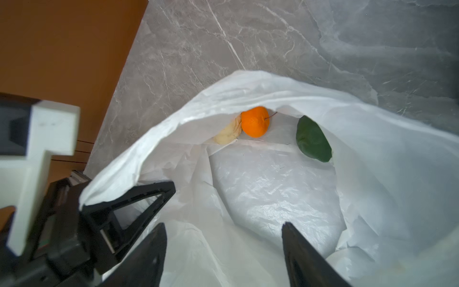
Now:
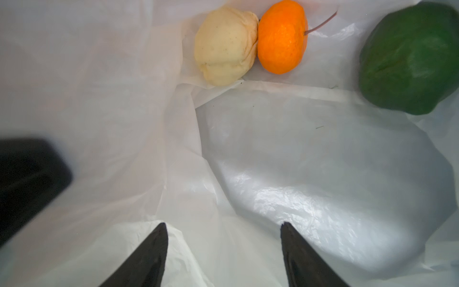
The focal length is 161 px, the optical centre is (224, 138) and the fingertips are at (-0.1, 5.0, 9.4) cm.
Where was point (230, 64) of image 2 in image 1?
[227, 135]
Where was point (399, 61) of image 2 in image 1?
[306, 137]
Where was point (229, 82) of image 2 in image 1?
[228, 142]
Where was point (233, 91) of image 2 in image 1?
[231, 146]
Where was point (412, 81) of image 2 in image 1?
[313, 146]
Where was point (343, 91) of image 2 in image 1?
[293, 146]
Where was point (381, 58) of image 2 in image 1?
[300, 134]
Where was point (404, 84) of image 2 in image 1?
[309, 148]
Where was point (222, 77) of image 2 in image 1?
[222, 141]
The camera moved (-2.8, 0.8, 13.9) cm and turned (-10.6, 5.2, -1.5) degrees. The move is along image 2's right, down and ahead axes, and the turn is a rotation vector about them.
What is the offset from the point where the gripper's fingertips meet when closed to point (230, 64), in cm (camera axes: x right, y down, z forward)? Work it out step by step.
Same point in image 1: (227, 135)
Lens distortion: small, but non-square pixels can throw off triangulation
Depth by eye ~ 17.0 cm
Right of the camera ~ 0.7 cm
Down from the camera ~ -7.3 cm
From the fingertips = (right, down, depth) - fingertips = (0.7, -7.3, 17.0) - (-0.1, 5.0, 9.4) = (0.8, -12.3, 7.6) cm
Is that point where the fingertips would close? no
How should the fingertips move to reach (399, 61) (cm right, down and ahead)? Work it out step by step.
Same point in image 1: (306, 137)
Lens distortion: small
Corrected for the turn = (306, 137) rotated by (10.6, -5.2, 1.5) degrees = (290, 109)
Disparity in x = 290 - 399 = -109 px
Pixels from centre = 290 - 224 = 66 px
Depth = (focal length * move right - pixels from centre * move ahead) / disparity = (161 * (-2.8) - 66 * 13.9) / (-109) = (-450.8 - 917.4) / (-109) = -1368.2 / (-109) = 12.6 cm
Right of the camera ~ 13.7 cm
Down from the camera ~ -5.7 cm
From the fingertips = (right, down, depth) - fingertips = (13.7, -5.7, 12.6) - (-0.1, 5.0, 9.4) = (13.8, -10.7, 3.2) cm
Is that point where the fingertips would close? no
